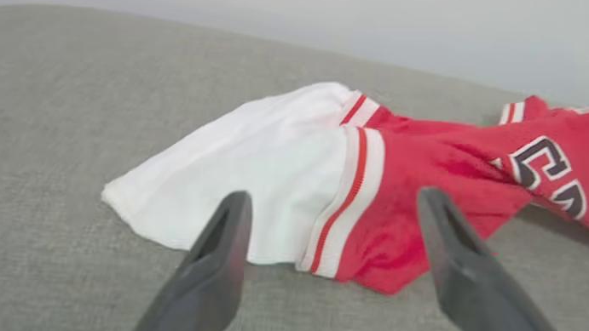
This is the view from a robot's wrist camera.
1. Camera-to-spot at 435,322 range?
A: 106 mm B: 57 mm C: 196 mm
C
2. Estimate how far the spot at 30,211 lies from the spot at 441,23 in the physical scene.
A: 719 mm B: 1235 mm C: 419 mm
C
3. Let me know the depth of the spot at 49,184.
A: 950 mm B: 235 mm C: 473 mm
B
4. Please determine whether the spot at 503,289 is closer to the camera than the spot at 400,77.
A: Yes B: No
A
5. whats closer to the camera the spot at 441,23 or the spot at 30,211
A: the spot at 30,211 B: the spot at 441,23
A
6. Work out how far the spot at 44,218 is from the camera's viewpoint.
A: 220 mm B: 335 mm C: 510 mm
A
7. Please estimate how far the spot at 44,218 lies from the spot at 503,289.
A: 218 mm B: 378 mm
A
